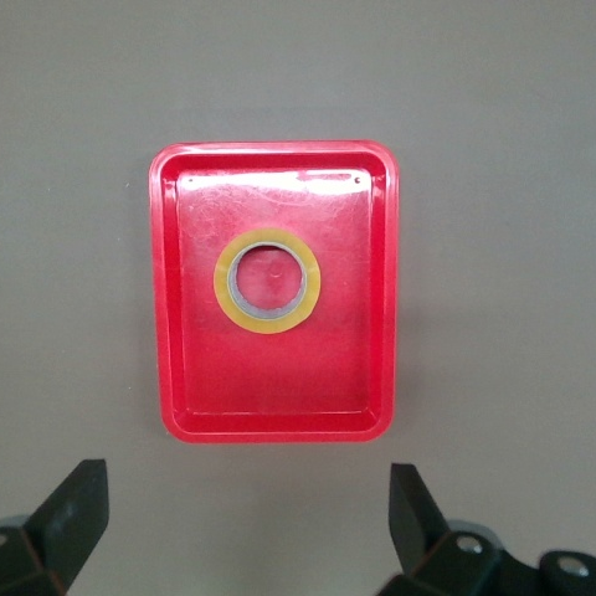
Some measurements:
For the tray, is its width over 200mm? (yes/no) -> Yes
